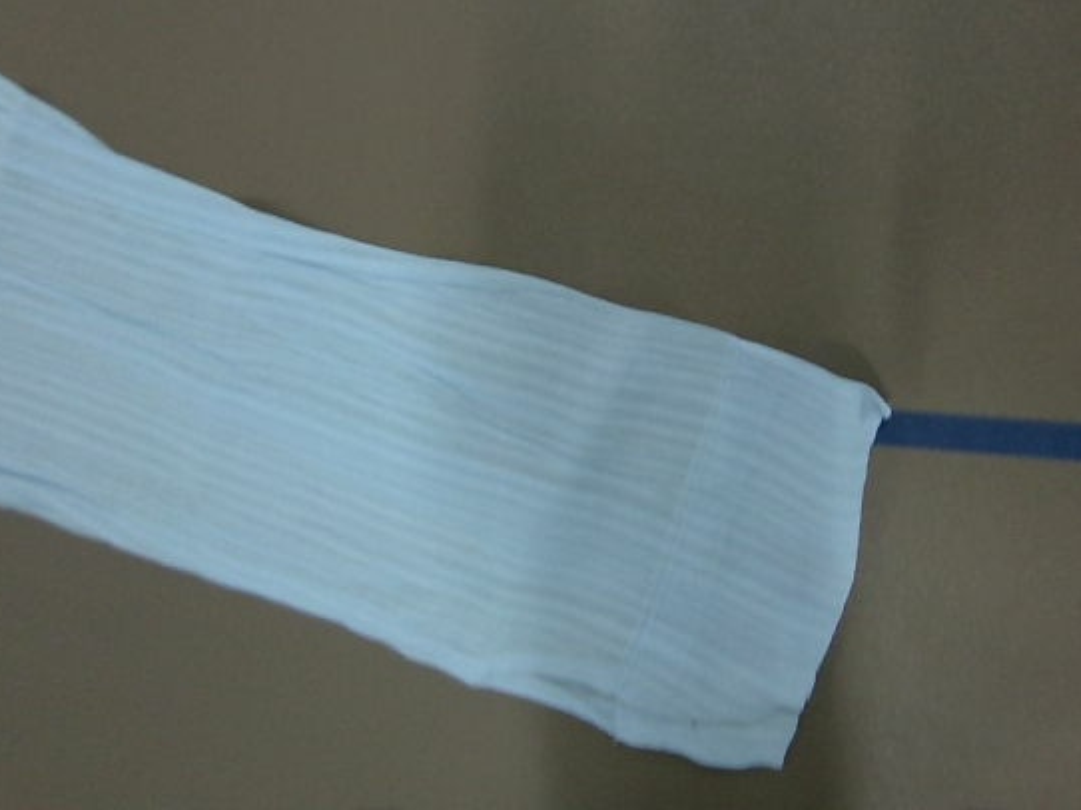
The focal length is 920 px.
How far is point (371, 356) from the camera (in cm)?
28.3
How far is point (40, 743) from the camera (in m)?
0.326
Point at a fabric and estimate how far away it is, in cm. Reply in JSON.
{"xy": [585, 501], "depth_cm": 27.1}
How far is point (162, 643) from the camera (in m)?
0.311
